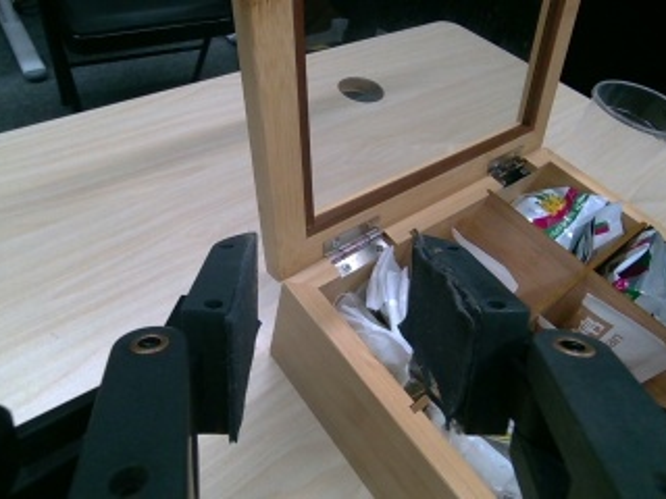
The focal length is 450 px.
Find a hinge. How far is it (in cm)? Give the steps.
Location: (354, 248)
Edge pixels: (347, 231), (364, 264)
Span in pixels = √((364 - 347)² + (264 - 231)²) = 37 px
Real span ≈ 1.9 cm
Depth = focal length × real span / span in pixels = 450 × 1.9 / 37 = 23.1 cm
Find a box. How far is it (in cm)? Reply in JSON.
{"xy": [329, 211], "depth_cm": 22.3}
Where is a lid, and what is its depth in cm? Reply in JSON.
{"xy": [383, 113], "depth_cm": 22.2}
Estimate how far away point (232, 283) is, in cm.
9.0
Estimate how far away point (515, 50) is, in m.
0.269
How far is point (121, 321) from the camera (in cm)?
27.2
